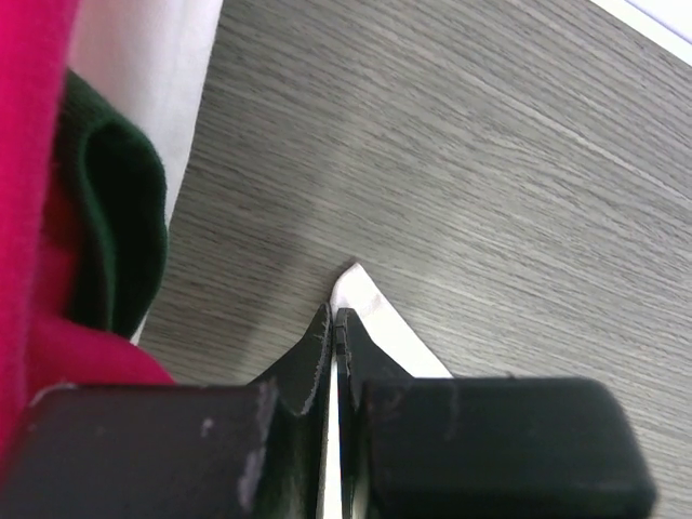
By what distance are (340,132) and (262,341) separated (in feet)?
0.255

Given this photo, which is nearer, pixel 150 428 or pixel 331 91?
pixel 150 428

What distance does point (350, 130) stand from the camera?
0.467 feet

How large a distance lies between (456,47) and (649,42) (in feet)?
0.245

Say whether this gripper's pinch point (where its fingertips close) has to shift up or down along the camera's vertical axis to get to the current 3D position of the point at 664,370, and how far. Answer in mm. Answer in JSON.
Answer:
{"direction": "down", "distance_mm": 29}

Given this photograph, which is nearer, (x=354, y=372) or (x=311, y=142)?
(x=354, y=372)

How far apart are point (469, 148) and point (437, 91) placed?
0.075ft

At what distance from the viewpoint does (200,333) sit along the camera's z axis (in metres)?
0.148

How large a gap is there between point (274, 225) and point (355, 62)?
0.197ft

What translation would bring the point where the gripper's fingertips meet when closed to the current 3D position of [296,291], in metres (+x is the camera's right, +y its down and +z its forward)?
(-0.014, -0.008, 0.001)

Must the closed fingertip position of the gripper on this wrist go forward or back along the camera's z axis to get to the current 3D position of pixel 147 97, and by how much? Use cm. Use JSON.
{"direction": "back", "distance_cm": 6.0}

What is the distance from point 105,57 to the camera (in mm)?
83

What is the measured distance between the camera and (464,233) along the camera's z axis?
156 millimetres

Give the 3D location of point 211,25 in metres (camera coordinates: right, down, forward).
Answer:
(-0.032, -0.055, 0.098)

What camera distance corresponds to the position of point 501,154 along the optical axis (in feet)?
0.500

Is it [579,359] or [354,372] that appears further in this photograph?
[579,359]

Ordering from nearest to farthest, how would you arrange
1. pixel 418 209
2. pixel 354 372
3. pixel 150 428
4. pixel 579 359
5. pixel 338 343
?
pixel 150 428 < pixel 354 372 < pixel 338 343 < pixel 418 209 < pixel 579 359

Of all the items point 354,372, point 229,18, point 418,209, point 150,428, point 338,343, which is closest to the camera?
point 150,428

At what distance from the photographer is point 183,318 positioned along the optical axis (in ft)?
0.478

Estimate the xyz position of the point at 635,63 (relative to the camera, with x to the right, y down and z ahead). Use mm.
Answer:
(106, -73, 154)

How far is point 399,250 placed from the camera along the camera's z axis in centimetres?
15.3

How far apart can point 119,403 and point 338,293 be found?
0.119 meters

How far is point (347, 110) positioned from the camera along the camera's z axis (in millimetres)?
141

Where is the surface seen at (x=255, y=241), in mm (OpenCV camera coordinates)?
(-31, -7, 145)

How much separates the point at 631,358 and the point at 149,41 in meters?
0.207

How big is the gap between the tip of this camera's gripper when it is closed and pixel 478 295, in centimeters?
5.5

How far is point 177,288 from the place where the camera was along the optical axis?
5.65 inches
